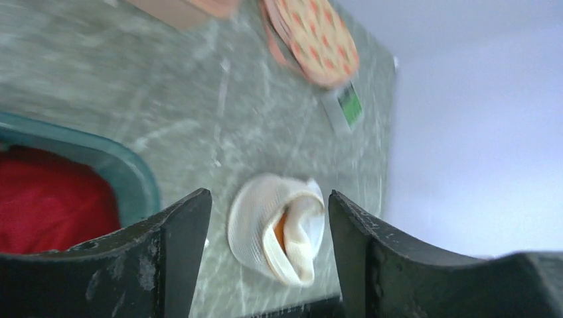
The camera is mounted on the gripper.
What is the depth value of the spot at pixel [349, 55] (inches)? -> approx. 26.2 in
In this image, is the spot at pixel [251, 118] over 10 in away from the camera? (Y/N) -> Y
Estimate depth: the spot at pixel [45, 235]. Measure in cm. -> approx. 23.4 cm
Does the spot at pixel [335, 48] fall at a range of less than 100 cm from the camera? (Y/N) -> Y
